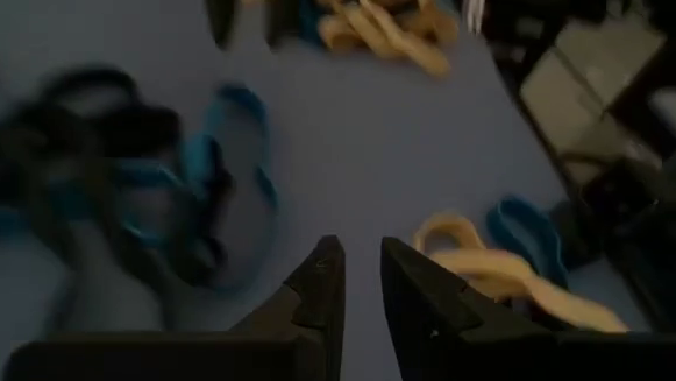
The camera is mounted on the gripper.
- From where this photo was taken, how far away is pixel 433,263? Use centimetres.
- 9 centimetres
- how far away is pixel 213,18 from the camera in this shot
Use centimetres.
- 21 centimetres
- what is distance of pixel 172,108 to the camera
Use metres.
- 0.26 metres
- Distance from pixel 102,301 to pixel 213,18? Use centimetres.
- 16 centimetres
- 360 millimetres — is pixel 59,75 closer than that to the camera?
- Yes
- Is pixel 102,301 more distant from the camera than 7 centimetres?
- Yes
